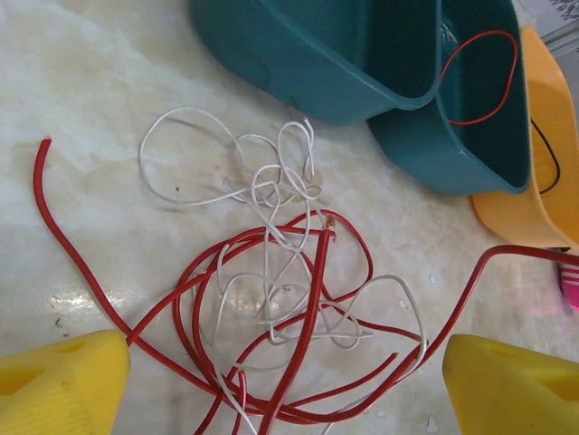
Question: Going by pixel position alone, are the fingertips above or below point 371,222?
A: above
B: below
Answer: B

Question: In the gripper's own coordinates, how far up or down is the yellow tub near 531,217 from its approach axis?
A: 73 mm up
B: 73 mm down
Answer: B

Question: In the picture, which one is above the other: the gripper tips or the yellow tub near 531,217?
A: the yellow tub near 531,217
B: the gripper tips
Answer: A

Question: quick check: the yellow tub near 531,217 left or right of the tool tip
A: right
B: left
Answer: A

